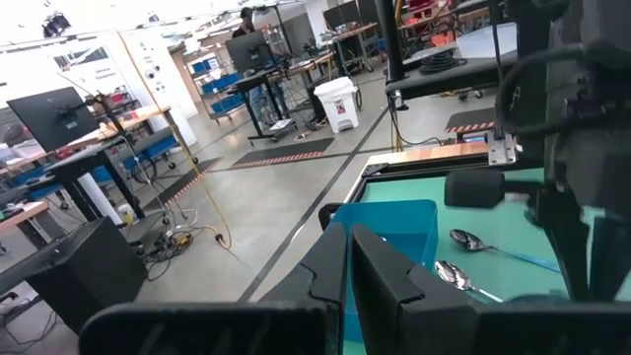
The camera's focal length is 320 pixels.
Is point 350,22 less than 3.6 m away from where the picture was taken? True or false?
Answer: false
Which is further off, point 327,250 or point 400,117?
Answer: point 400,117
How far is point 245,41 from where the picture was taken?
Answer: 4.10 m
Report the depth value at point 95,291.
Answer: 1.92 m
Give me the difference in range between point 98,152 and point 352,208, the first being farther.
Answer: 2.16 m
